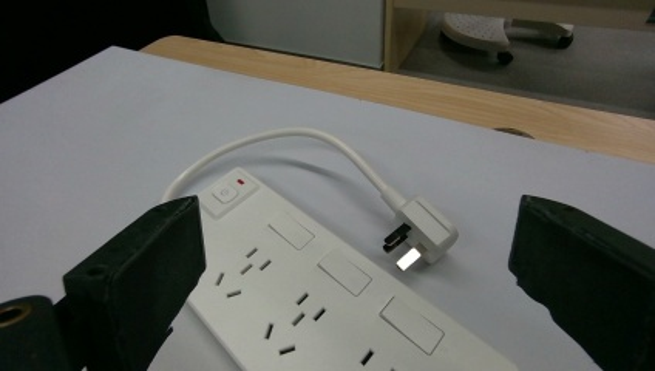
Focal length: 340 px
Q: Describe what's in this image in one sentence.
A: A white power strip with its cord and plug lies on a pale tabletop between two dark gripper fingers, with a wood-edged desk and a chair base behind.
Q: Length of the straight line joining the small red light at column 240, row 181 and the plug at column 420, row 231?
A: approx. 0.129 meters
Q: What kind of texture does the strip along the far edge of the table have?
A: light wood grain
